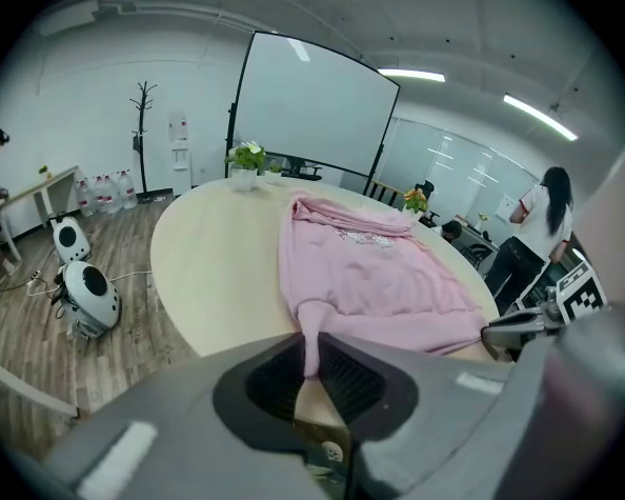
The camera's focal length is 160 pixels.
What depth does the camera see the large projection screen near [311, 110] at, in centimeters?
93.7cm
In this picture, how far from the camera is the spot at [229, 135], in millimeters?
879mm
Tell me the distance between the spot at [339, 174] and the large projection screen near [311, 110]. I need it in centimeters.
379.4cm
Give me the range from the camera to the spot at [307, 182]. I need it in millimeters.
809mm
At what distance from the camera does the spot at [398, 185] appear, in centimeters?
340.4cm
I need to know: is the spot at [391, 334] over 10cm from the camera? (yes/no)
yes
